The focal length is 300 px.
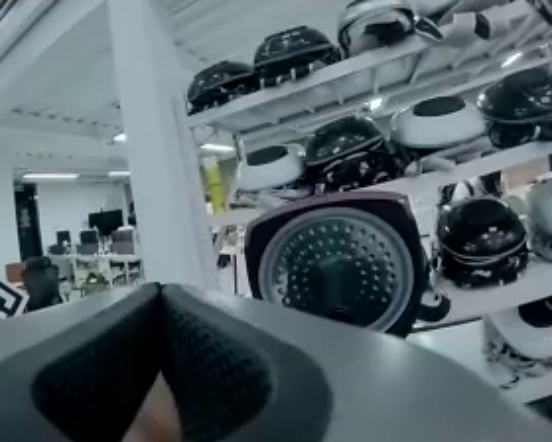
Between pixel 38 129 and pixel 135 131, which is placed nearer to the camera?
pixel 135 131

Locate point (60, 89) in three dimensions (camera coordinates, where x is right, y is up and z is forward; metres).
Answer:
(-2.146, 1.290, 2.276)

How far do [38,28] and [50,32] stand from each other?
0.189m

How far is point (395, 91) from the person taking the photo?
146.8 cm

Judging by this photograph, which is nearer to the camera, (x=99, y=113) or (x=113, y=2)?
(x=113, y=2)

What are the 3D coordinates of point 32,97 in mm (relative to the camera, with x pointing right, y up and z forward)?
(-2472, 1209, 2197)

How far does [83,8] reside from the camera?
3.681ft

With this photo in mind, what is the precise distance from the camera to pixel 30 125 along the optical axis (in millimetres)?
2556

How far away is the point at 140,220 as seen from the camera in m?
1.188

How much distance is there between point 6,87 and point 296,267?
2.520 metres

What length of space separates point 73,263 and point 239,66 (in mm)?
6095

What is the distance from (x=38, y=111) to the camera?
256.7 cm

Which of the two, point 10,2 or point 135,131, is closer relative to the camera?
point 135,131

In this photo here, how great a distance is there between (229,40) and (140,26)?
5.232 feet

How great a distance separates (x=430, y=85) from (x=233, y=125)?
3.365 ft

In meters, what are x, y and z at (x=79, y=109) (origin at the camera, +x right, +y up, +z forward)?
(-2.335, 1.305, 2.900)

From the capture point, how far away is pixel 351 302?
1.697 ft

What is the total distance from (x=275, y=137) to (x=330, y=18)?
164.9cm

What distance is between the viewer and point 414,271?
48.0 centimetres

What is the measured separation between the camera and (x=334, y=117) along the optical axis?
5.351 ft

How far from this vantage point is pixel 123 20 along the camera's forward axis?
106.4 centimetres

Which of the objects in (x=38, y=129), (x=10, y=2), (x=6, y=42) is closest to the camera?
(x=6, y=42)

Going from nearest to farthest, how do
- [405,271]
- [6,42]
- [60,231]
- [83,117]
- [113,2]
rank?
[405,271] < [113,2] < [6,42] < [83,117] < [60,231]
